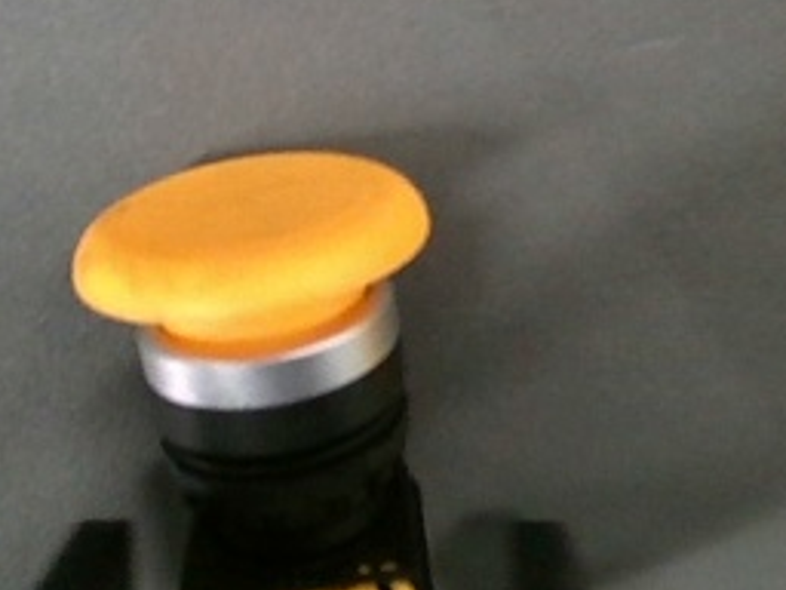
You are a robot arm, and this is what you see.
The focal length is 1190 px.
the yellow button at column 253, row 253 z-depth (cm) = 12
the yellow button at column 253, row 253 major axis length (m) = 0.04
